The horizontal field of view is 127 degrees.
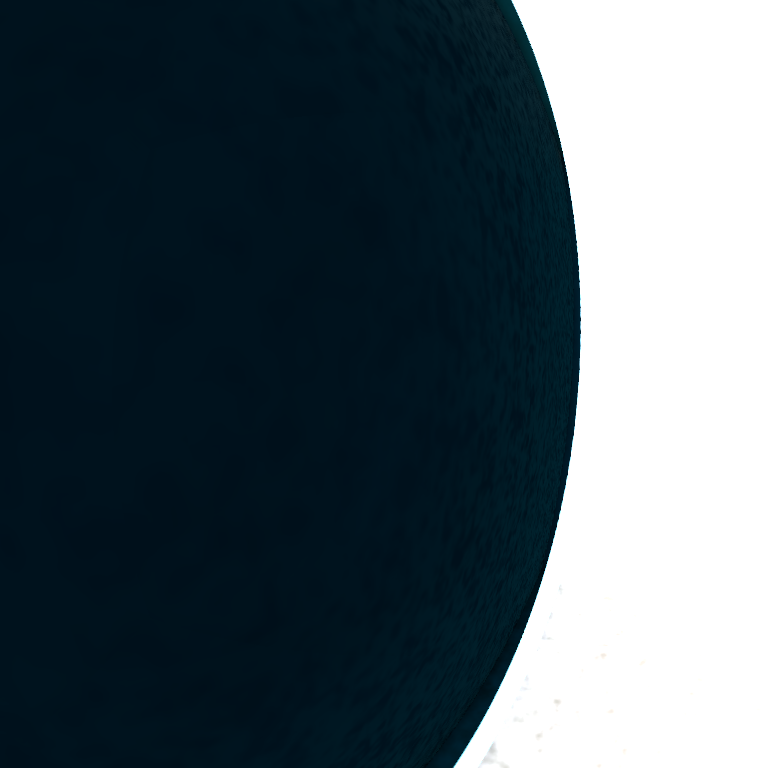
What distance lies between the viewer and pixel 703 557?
1436 mm

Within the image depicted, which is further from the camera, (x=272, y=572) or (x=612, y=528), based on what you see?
(x=612, y=528)

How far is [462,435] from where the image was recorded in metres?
0.377

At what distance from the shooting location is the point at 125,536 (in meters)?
0.104

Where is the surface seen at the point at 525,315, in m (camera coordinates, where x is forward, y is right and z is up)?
(0.608, 0.267, 0.129)

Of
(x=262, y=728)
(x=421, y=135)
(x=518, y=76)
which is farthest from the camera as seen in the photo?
(x=518, y=76)

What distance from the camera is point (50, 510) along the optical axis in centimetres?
7.8

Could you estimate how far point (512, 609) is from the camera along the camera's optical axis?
100.4cm

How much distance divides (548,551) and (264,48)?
2221 mm

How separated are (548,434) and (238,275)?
106.2cm

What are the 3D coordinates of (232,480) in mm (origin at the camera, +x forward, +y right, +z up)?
(149, -72, -46)

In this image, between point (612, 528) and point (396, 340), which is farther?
point (612, 528)

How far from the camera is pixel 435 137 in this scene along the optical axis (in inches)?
11.35

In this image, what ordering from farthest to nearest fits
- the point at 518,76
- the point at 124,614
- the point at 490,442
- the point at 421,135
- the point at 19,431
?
the point at 518,76 > the point at 490,442 > the point at 421,135 > the point at 124,614 > the point at 19,431

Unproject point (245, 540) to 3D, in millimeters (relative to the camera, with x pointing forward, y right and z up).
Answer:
(155, -71, -80)

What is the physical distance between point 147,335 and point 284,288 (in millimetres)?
75

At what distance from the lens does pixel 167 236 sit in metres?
0.113

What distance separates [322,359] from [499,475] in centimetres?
43.8

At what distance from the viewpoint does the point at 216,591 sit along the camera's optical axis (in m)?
0.139

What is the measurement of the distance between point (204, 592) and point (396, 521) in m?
0.173

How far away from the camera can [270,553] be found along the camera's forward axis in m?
0.168

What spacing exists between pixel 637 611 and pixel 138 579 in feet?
6.734

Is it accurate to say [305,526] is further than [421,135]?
No
